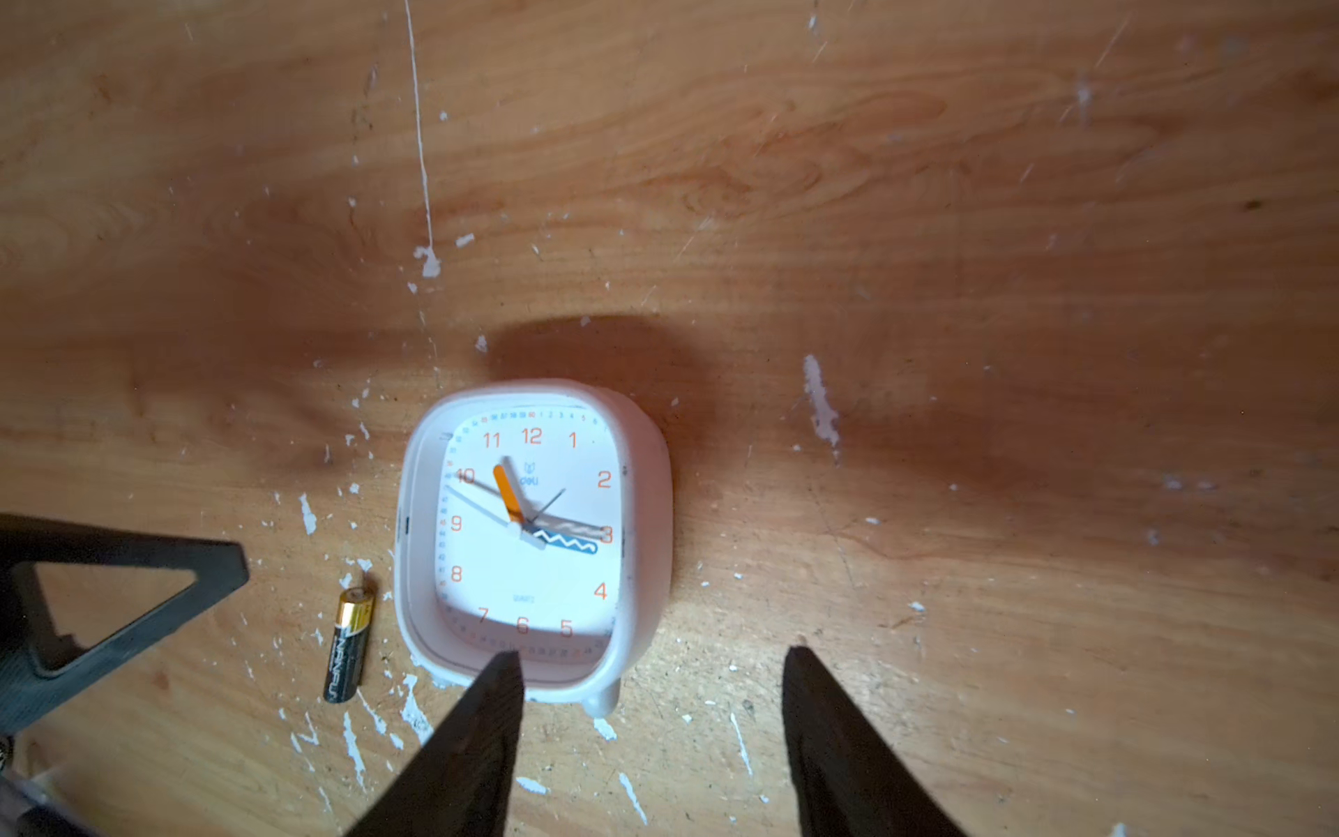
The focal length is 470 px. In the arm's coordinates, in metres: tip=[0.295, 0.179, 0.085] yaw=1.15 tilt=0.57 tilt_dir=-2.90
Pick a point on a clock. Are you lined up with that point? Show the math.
Clock: pixel (537, 498)
Going straight down, the gripper lands at: (739, 557)
Offset right in the image ≈ -0.063 m
Offset up in the image ≈ 0.020 m
Image right, in the arm's axes = (cos(yaw), sin(yaw)) = (cos(1.15), sin(1.15)) = (0.408, 0.913)
Image up, in the arm's axes = (-sin(yaw), cos(yaw)) = (-0.913, 0.408)
Move = offset right × image right + offset up × image up = -0.063 × (0.408, 0.913) + 0.020 × (-0.913, 0.408) = (-0.044, -0.049) m
New position = tip + move = (0.295, 0.179) + (-0.044, -0.049) = (0.251, 0.130) m
Distance to move = √((-0.044)² + (-0.049)²) = 0.066 m
Lined up (within 0.02 m)? 0.066 ≥ 0.02, so no
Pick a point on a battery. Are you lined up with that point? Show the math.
Battery: pixel (356, 600)
Going straight down, the gripper lands at: (739, 557)
Offset right in the image ≈ -0.179 m
Offset up in the image ≈ -0.038 m
Image right, in the arm's axes = (cos(yaw), sin(yaw)) = (cos(1.15), sin(1.15)) = (0.408, 0.913)
Image up, in the arm's axes = (-sin(yaw), cos(yaw)) = (-0.913, 0.408)
Move = offset right × image right + offset up × image up = -0.179 × (0.408, 0.913) + (-0.038) × (-0.913, 0.408) = (-0.038, -0.179) m
New position = tip + move = (0.295, 0.179) + (-0.038, -0.179) = (0.257, 0.000) m
Distance to move = √((-0.038)² + (-0.179)²) = 0.183 m
Lined up (within 0.02 m)? 0.183 ≥ 0.02, so no
